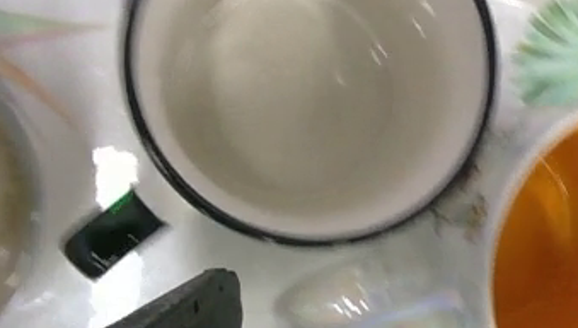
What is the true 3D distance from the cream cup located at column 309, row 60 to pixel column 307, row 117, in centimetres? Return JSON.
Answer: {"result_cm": 2.0}
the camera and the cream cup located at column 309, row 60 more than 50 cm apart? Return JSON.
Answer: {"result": false}
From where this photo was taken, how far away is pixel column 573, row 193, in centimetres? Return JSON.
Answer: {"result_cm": 26.8}
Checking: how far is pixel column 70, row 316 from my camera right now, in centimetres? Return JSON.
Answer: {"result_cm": 27.1}
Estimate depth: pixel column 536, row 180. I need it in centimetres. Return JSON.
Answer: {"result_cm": 27.4}
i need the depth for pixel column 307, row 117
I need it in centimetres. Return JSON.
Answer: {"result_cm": 27.4}
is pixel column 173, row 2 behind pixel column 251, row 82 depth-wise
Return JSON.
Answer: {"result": false}
